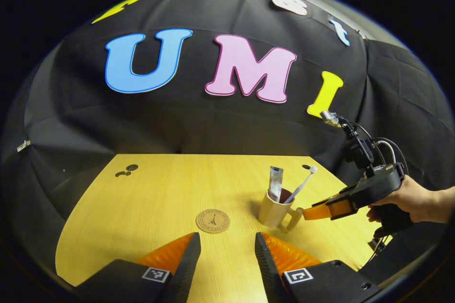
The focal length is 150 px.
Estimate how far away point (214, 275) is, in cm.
24.5
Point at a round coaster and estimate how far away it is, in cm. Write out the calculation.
Location: (212, 221)
Endpoints: (195, 221), (229, 221)
Span in pixels = 229 - 195 = 34 px
Actual span ≈ 9.0 cm
Depth = focal length · actual span / span in pixels = 150 · 9.0 / 34 = 39.7 cm
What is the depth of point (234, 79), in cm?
50.5
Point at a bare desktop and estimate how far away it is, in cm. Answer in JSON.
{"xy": [124, 216], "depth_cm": 33.6}
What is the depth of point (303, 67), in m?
0.51
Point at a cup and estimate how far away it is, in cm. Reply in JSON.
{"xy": [273, 210], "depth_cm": 35.6}
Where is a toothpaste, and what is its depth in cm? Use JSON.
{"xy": [275, 181], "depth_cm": 35.9}
